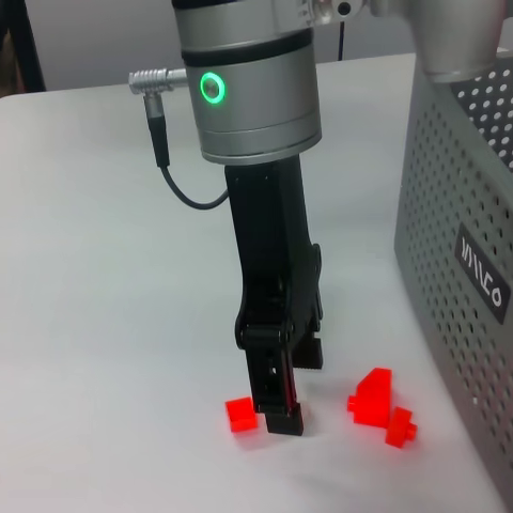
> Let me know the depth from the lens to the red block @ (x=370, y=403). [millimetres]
~368mm
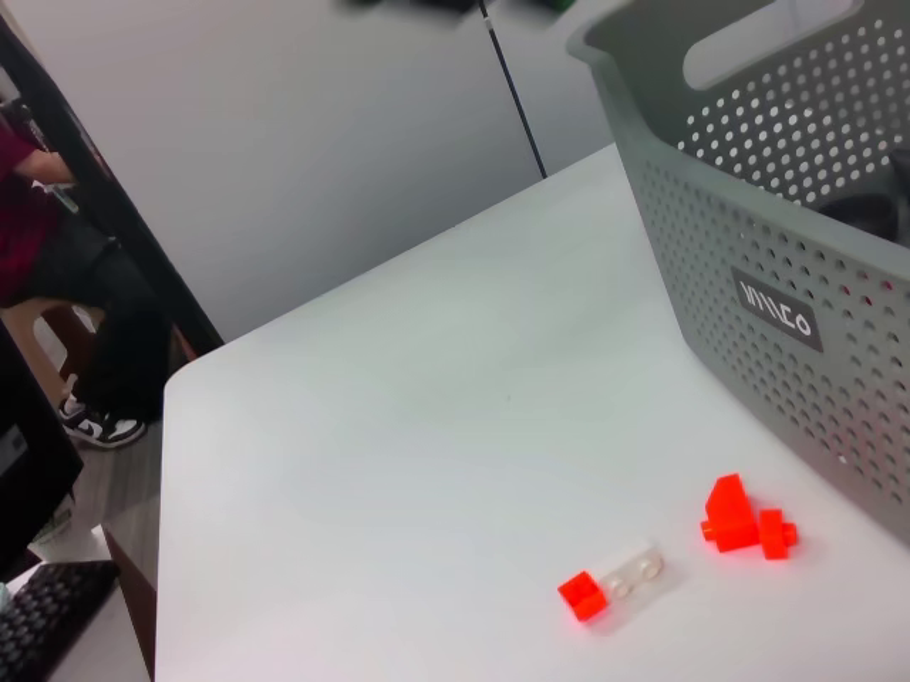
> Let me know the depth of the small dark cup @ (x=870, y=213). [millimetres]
~517mm
